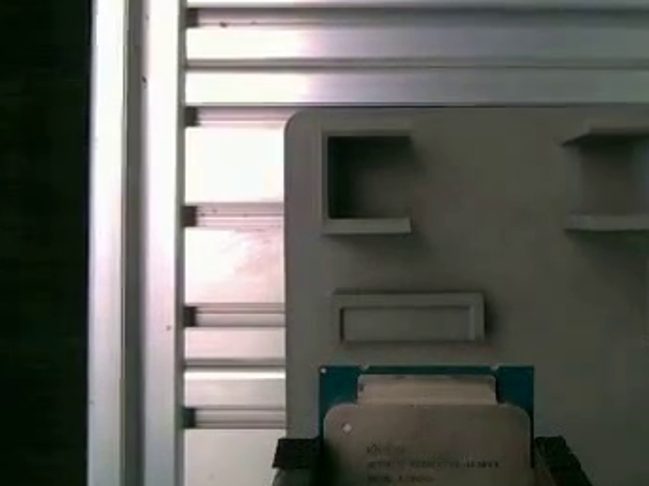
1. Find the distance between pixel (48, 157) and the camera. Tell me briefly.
About 1.160 metres.
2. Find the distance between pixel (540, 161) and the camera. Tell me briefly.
About 0.287 metres.
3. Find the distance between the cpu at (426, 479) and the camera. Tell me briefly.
About 0.155 metres.
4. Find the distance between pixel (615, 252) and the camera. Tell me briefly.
About 0.287 metres.
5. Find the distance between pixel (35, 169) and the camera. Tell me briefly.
About 1.162 metres.
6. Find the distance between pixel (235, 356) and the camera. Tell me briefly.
About 0.306 metres.
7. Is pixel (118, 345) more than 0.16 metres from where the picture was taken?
yes
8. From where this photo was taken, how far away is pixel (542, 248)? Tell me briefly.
Roughly 0.289 metres from the viewpoint.
